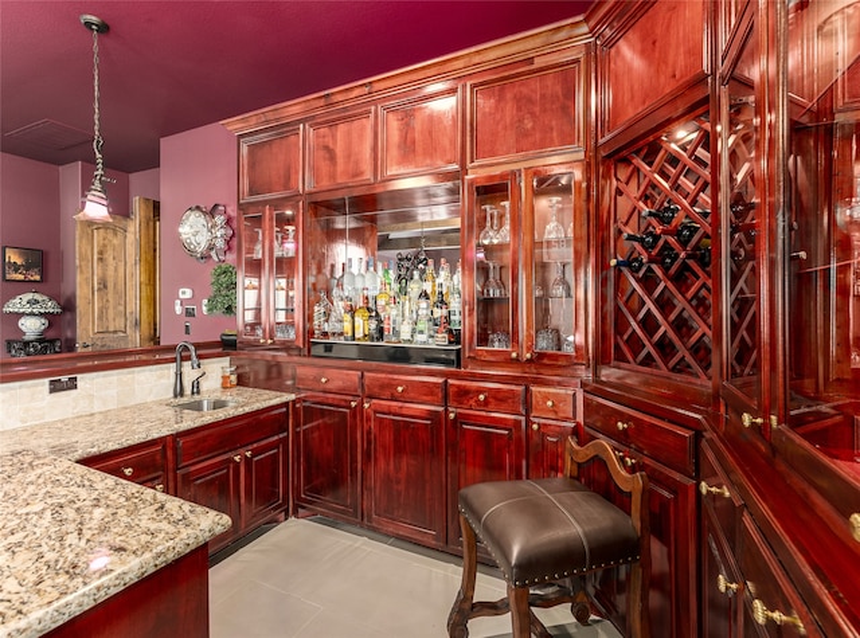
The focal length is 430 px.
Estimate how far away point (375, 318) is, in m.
2.740
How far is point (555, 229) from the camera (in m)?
2.135
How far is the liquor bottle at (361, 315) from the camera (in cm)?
274.8
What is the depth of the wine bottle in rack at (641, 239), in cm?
171.6
